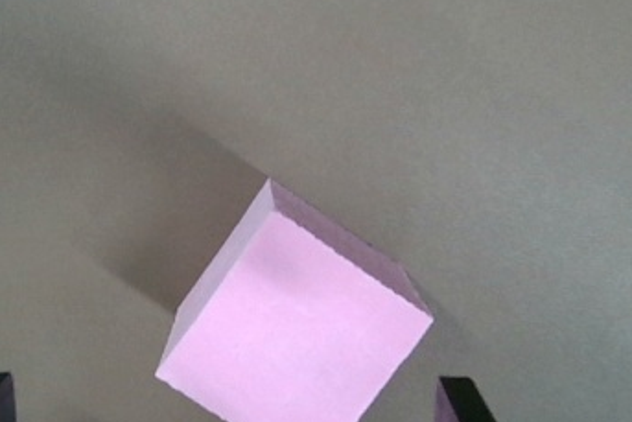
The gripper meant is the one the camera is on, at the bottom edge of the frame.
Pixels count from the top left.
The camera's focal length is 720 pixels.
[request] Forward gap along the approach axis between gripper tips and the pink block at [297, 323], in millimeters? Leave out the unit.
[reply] 50
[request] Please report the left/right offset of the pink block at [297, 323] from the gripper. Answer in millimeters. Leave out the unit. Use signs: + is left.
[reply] -19
